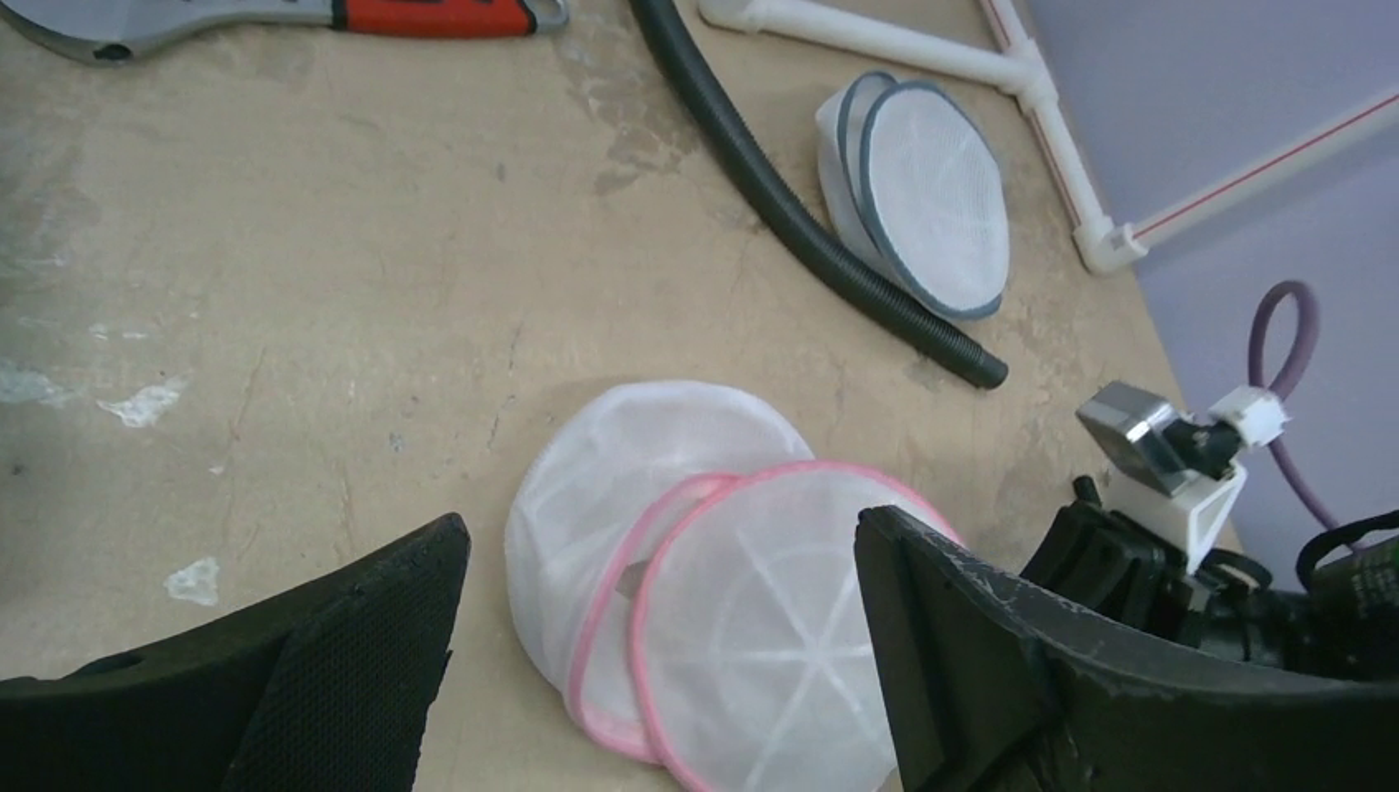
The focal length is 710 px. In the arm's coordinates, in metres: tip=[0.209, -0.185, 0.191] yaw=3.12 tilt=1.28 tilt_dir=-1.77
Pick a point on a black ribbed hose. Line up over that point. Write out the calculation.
Black ribbed hose: pixel (876, 297)
Where the gripper would land: (474, 612)
Error right in the picture: about 0.225 m
Error up in the picture: about 0.207 m
Picture right, in the arm's axes = (cos(yaw), sin(yaw)) = (cos(3.12), sin(3.12)) = (-1.000, 0.022)
Picture up, in the arm's axes = (-sin(yaw), cos(yaw)) = (-0.022, -1.000)
Move = error right * picture right + error up * picture up = 0.225 * (-1.000, 0.022) + 0.207 * (-0.022, -1.000) = (-0.230, -0.202) m
Target = tip + move = (0.209, -0.185) + (-0.230, -0.202) = (-0.021, -0.387) m
Distance to move = sqrt((-0.230)^2 + (-0.202)^2) = 0.306 m
Lined up already (within 0.02 m)? 0.306 >= 0.02, so no
